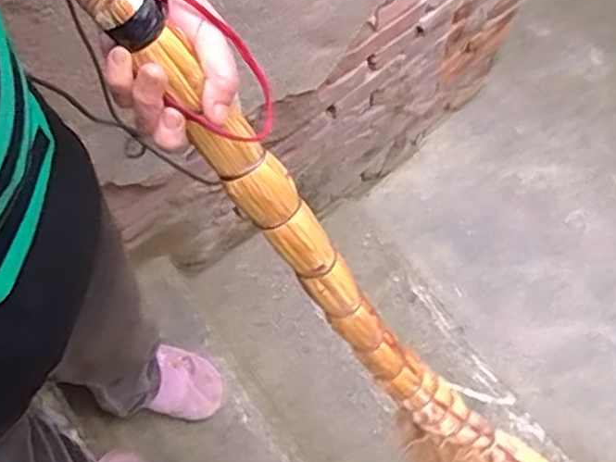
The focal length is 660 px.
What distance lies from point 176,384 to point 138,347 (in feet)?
1.349

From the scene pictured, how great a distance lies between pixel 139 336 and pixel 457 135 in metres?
1.391

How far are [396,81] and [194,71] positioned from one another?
1.051m

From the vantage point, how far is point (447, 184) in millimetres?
1858

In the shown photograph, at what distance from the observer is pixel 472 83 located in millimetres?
1806

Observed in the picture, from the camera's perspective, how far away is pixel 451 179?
1.864 metres

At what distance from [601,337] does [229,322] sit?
991 mm

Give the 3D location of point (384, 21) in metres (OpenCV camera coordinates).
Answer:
(0.136, -0.371, 1.184)

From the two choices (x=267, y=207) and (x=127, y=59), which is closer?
(x=127, y=59)

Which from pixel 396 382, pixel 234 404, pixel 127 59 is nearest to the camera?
pixel 127 59

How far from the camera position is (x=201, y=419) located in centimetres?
113.4

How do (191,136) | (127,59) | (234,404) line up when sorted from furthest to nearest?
(234,404), (191,136), (127,59)

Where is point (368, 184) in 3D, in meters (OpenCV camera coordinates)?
(0.169, -0.129, 1.858)

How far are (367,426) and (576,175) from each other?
3.340 ft

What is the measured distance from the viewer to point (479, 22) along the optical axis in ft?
5.014

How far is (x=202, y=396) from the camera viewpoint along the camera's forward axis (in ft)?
3.659

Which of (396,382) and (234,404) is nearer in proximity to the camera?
(396,382)

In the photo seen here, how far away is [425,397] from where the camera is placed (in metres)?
0.670

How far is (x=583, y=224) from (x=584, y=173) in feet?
0.530

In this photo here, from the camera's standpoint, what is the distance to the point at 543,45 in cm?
210.6

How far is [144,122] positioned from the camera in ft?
1.348

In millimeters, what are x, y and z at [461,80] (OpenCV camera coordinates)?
(400, -392, 1729)

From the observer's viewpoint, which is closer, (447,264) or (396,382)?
(396,382)
